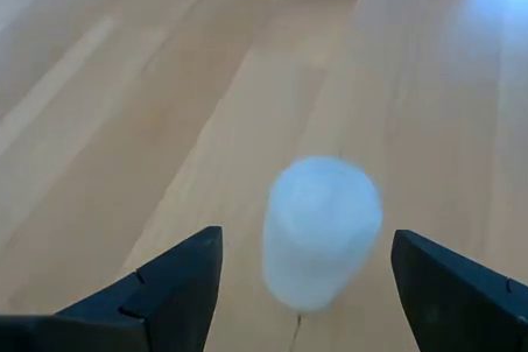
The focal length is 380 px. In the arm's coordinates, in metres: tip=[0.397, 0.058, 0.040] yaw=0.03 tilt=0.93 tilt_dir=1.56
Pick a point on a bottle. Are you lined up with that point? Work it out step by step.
Bottle: pixel (321, 231)
Where the gripper would land if it went straight down: (309, 247)
Error right in the image: about 0.002 m
Error up in the image: about 0.002 m
Image right, in the arm's axes = (cos(yaw), sin(yaw)) = (cos(0.03), sin(0.03)) = (1.000, 0.030)
Image up, in the arm's axes = (-sin(yaw), cos(yaw)) = (-0.030, 1.000)
Move = error right * image right + error up * image up = 0.002 * (1.000, 0.030) + 0.002 * (-0.030, 1.000) = (0.002, 0.002) m
New position = tip + move = (0.397, 0.058) + (0.002, 0.002) = (0.399, 0.060) m
Length of the move = sqrt(0.002^2 + 0.002^2) = 0.003 m
Lined up (within 0.02 m)? 0.003 < 0.02, so yes
